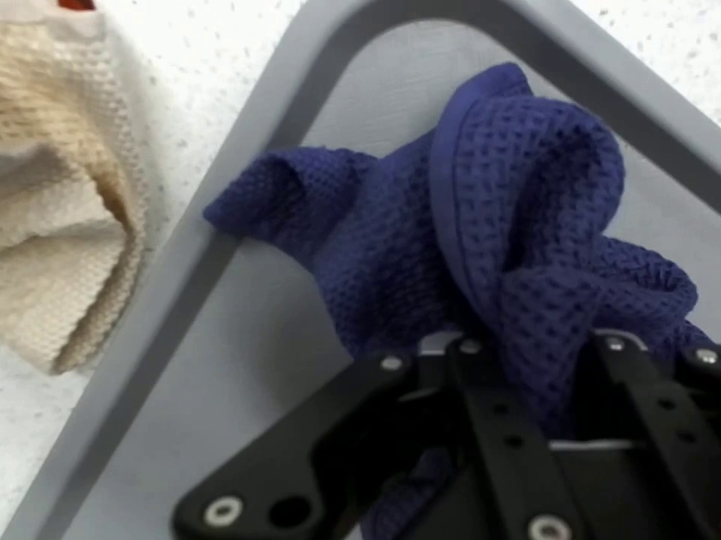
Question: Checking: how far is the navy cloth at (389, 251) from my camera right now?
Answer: It's 0.153m away.

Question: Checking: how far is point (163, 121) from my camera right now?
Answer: It's 0.196m away.

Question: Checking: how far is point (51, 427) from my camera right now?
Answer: It's 0.241m away.

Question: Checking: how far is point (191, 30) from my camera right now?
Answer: It's 0.185m away.

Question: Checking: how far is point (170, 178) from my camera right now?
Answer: It's 0.203m away.

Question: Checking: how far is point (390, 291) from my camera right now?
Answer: It's 0.157m away.

